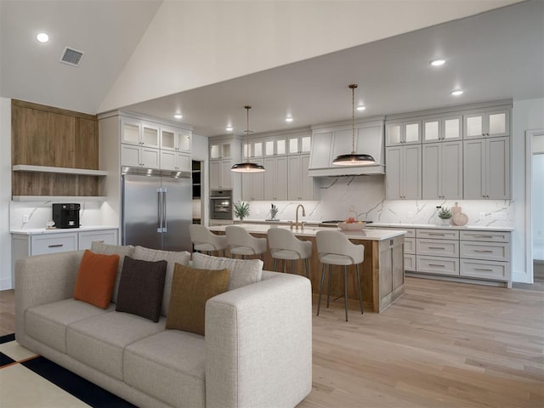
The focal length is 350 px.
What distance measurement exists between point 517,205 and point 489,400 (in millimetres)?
4256

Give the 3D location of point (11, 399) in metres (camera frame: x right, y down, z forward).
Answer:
(-1.61, 1.21, 2.19)

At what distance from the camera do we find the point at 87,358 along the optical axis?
2.28 meters

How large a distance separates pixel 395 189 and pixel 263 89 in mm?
3036

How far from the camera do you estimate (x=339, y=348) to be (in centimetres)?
305

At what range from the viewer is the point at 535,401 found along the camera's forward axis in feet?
7.29

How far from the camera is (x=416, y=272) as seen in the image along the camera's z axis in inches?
231

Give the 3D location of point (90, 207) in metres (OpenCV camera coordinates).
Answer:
(-3.16, 0.07, 6.17)

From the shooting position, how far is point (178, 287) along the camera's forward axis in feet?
7.61

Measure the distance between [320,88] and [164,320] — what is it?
3493 mm

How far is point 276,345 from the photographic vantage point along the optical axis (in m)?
1.93

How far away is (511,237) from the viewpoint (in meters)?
5.10

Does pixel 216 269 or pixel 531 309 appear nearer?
pixel 216 269

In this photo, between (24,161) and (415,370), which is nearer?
(415,370)

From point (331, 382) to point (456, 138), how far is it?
4.72m

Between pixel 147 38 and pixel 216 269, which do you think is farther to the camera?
pixel 147 38

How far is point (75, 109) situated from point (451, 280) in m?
6.70

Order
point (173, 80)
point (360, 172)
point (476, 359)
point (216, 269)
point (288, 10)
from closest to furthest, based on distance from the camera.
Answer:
1. point (216, 269)
2. point (476, 359)
3. point (288, 10)
4. point (173, 80)
5. point (360, 172)

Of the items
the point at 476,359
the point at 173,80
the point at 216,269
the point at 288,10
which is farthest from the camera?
the point at 173,80

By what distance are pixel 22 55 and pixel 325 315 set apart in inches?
202

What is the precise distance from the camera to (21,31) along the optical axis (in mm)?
4445

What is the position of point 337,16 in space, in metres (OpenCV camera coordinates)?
(0.64, -1.83, 3.46)

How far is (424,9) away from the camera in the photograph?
3023 millimetres
